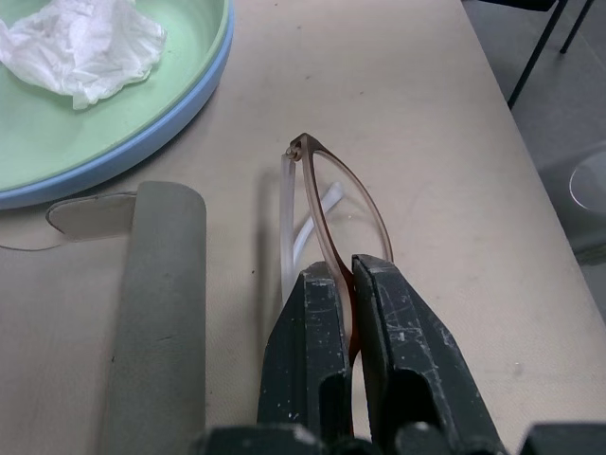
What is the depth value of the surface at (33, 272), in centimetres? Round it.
14
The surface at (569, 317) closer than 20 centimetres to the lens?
Yes.
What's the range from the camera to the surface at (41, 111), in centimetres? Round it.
17
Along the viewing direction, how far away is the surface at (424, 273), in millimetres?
129
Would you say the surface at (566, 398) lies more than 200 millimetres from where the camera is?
No.
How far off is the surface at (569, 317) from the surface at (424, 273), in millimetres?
47
